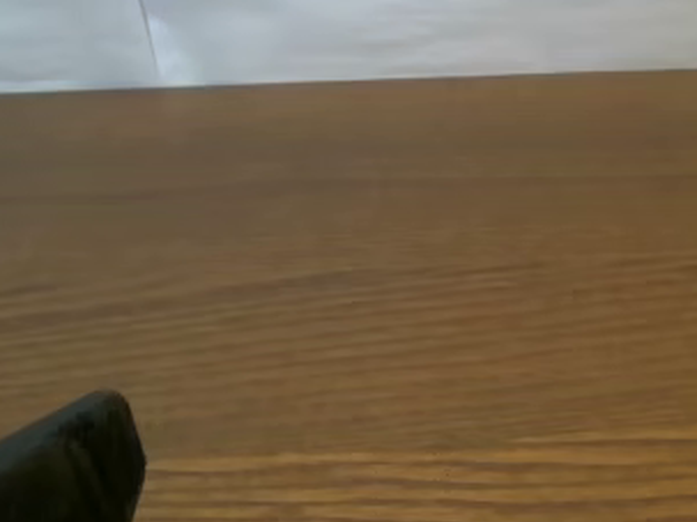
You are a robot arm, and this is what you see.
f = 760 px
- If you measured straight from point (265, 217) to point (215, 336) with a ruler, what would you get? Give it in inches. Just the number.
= 4.2
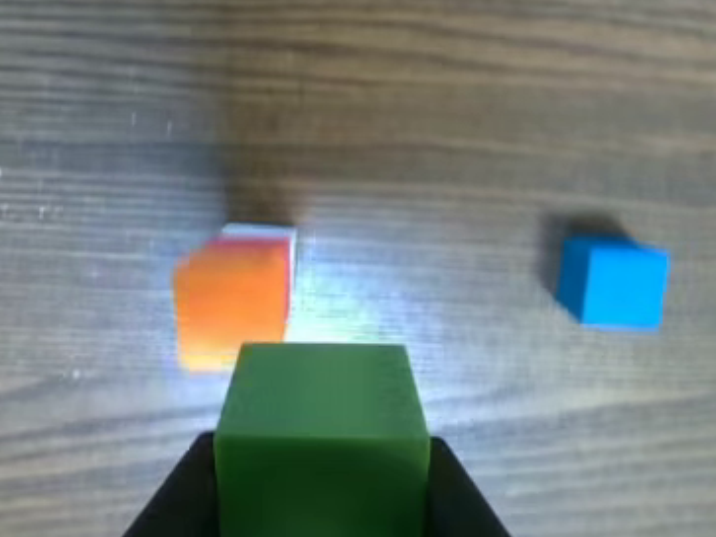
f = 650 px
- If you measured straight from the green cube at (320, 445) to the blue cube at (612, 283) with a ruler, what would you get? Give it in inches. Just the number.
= 6.5
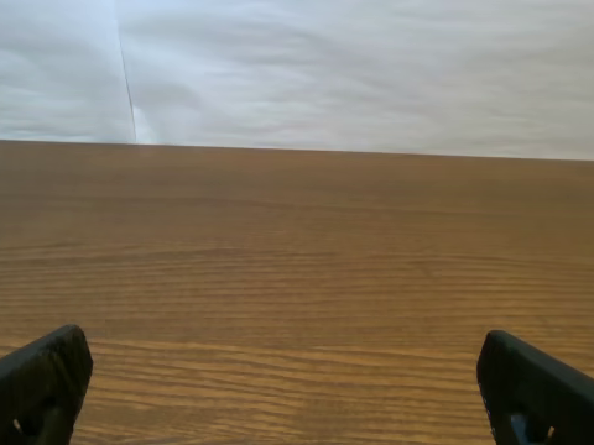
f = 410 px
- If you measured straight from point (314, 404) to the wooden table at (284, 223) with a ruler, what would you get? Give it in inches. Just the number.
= 8.9
